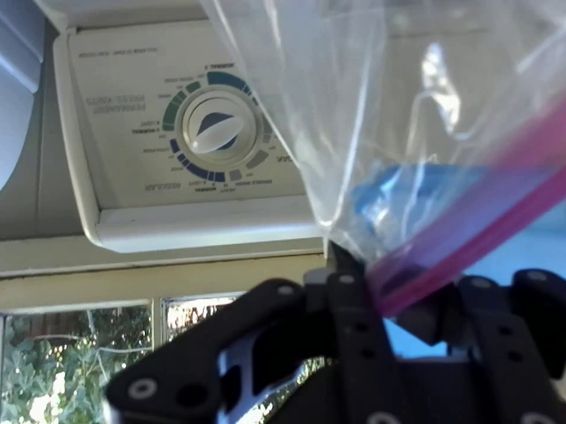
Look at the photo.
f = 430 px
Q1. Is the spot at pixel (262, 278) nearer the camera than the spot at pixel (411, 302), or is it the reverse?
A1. spot at pixel (411, 302)

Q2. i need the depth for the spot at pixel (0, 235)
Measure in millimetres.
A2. 633

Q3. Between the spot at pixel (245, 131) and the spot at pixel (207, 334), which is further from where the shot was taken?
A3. spot at pixel (245, 131)

